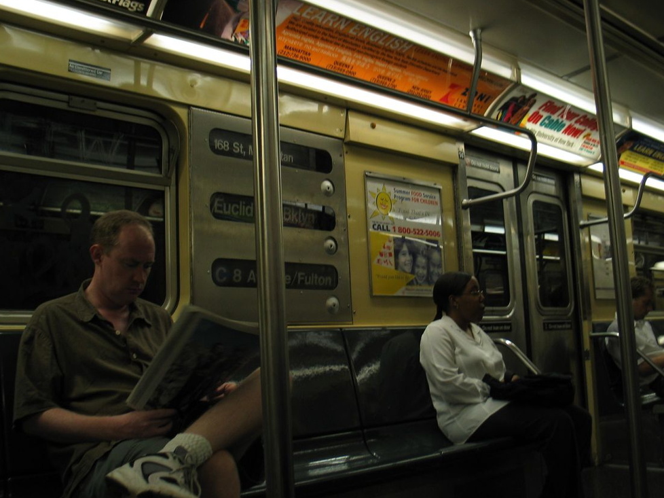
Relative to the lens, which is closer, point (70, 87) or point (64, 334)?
point (64, 334)

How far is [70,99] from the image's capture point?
2.64 m

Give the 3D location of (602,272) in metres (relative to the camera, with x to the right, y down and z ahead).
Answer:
(2.41, 0.21, 5.61)

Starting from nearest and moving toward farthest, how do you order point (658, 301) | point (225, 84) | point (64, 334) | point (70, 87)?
point (64, 334) < point (70, 87) < point (225, 84) < point (658, 301)

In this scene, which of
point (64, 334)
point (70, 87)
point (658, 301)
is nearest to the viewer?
point (64, 334)

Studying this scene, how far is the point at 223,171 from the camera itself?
310cm

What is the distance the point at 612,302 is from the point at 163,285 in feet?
14.4

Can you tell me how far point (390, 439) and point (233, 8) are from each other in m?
2.28

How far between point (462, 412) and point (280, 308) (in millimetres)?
2509

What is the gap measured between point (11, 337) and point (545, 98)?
156 inches

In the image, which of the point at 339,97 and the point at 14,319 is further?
the point at 339,97

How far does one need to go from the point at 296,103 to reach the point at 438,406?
71.2 inches

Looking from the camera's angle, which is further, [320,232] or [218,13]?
[320,232]

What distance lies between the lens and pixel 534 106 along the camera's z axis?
471 cm

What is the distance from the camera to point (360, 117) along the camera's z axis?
3.79 metres

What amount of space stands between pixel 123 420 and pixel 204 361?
41 centimetres

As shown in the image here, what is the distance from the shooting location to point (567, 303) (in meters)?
5.28

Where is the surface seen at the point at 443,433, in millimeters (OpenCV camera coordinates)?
(600, 993, 3387)

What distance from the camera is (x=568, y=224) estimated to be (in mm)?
5470

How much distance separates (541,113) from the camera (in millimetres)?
4792

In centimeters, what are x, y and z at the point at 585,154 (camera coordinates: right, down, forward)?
(213, -79, 529)

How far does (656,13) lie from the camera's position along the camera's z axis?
369 centimetres

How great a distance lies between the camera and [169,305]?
2.82 meters
